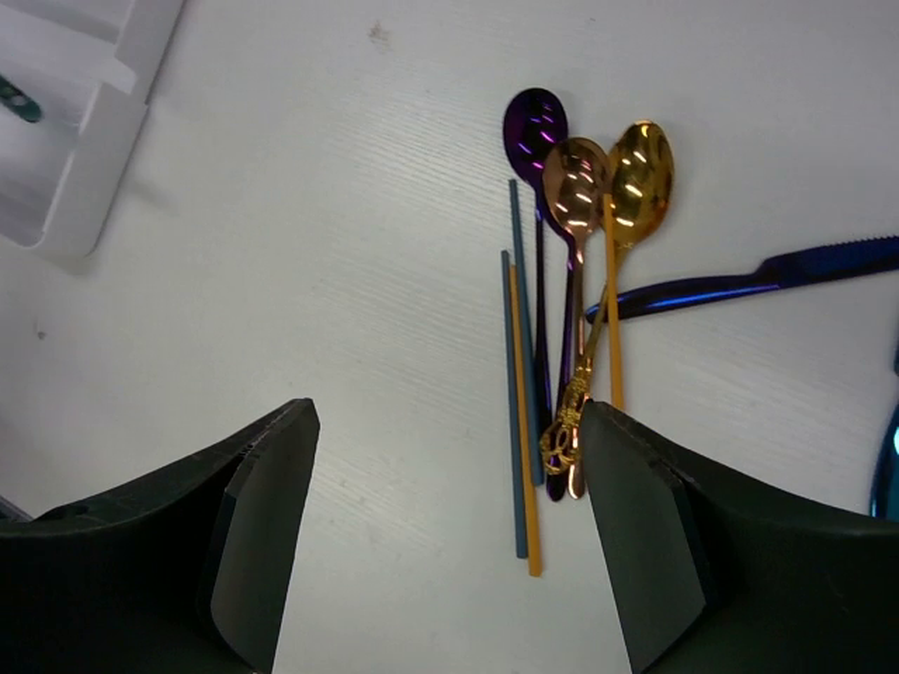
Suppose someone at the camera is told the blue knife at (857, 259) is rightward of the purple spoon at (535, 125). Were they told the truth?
yes
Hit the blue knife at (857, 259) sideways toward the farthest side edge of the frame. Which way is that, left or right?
left
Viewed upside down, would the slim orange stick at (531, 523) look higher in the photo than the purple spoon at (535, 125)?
yes
